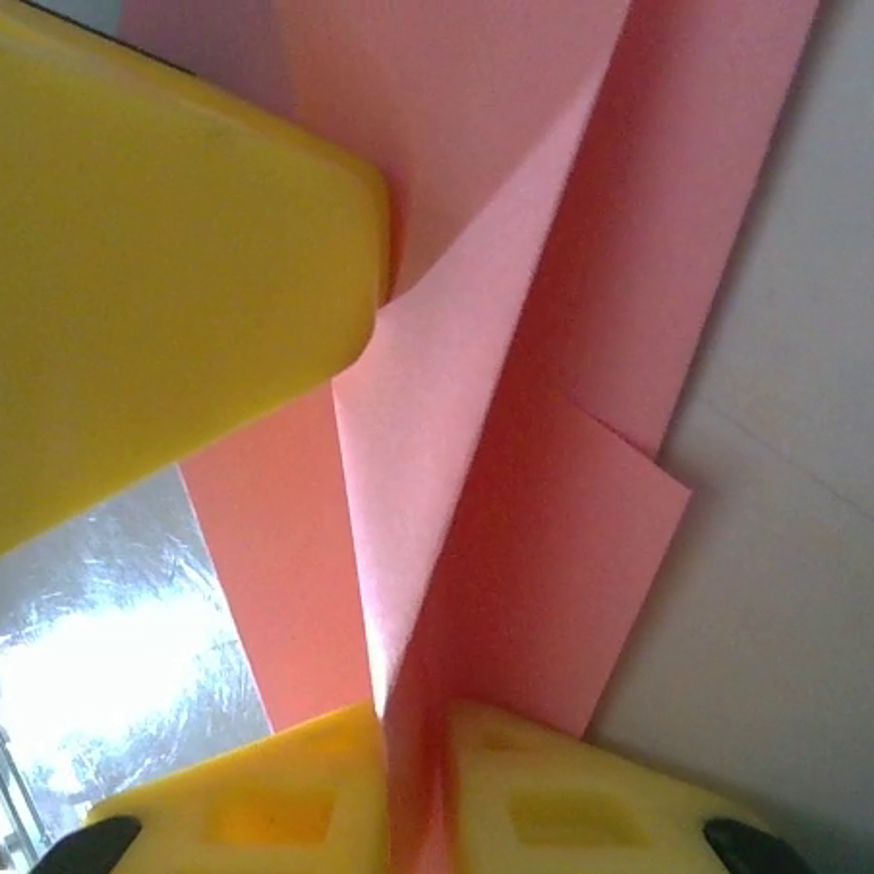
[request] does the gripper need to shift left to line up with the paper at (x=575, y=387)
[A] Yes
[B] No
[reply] B
